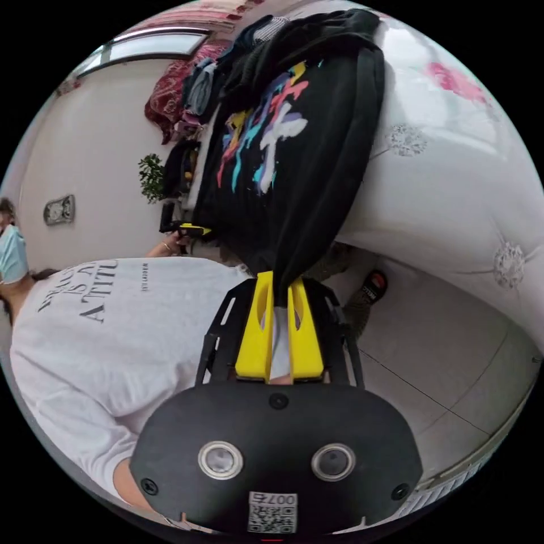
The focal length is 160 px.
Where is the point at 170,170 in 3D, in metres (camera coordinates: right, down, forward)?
(-0.745, -0.795, 0.895)

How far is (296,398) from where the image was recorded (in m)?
0.044

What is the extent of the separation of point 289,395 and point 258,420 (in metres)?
0.013

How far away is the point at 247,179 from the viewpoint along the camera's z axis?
27.1 centimetres

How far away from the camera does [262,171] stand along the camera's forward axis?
0.230 metres

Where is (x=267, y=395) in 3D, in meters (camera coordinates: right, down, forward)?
(-0.001, 0.040, 0.045)

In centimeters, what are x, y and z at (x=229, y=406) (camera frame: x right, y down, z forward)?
(-1.4, 4.3, 4.2)

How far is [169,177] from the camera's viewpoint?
3.007ft

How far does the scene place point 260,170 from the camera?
0.235 metres

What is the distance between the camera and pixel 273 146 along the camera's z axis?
199 mm

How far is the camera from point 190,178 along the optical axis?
999 millimetres

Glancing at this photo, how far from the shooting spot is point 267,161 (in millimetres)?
218

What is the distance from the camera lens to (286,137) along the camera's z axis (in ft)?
0.562
